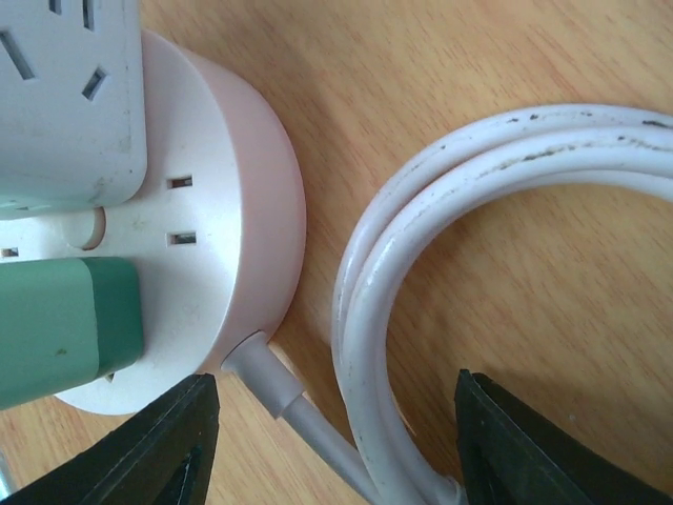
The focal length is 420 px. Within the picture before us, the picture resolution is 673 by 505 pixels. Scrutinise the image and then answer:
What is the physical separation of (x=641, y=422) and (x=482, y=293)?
0.039 meters

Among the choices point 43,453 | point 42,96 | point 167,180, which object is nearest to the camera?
point 42,96

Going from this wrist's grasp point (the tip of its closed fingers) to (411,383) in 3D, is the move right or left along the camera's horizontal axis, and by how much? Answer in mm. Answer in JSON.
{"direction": "right", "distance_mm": 18}

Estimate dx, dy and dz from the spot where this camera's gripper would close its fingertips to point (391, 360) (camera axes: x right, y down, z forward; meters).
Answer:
(0.014, -0.007, 0.007)

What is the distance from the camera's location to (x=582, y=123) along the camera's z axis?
76 mm

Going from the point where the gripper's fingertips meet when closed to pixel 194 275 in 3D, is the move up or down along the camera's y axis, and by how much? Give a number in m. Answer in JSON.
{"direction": "up", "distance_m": 0.028}

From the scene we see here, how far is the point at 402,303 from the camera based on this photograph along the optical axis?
100mm

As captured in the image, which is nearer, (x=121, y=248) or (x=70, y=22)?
(x=70, y=22)

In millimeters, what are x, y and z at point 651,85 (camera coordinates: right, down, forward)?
(61, -31, 78)

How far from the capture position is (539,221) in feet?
0.285

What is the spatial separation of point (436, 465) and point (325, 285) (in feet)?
0.168

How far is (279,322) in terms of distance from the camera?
111 mm

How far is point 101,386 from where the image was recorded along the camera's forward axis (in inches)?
4.23

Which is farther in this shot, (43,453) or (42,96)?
(43,453)

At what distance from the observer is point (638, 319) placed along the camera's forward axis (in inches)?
3.17

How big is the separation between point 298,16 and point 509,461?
0.111m

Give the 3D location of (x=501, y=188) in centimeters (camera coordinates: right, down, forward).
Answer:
(3.1, -1.1, 7.7)

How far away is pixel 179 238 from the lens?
0.095 m

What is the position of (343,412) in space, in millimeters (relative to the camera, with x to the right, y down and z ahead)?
(3, 43, 108)

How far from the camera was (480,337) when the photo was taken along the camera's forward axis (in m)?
0.093

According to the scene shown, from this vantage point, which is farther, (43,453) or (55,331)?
(43,453)

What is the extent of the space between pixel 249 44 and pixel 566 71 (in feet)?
0.261

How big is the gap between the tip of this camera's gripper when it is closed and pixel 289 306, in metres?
0.028

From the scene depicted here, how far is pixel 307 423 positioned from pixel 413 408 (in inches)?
1.03

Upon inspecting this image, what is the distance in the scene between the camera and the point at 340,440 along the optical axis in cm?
9.5

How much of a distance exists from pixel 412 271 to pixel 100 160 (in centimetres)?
7.2

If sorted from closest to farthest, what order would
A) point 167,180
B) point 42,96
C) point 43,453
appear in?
point 42,96 → point 167,180 → point 43,453
